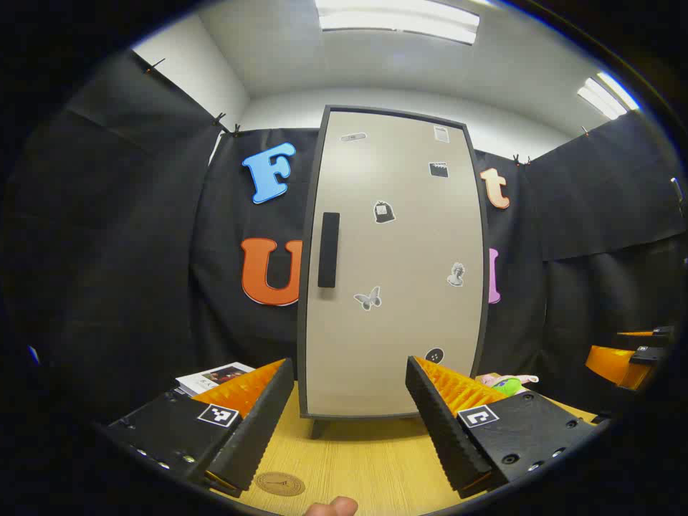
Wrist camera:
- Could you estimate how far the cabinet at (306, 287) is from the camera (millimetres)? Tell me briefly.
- The cabinet at (306, 287) sits about 411 mm away.
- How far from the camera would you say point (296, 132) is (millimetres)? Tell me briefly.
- 1011 mm.
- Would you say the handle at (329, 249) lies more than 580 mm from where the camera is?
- nope
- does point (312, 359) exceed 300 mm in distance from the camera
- yep
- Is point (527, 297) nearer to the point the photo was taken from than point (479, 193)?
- nope
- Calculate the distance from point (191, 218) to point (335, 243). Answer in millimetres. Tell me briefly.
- My estimate is 762 mm.
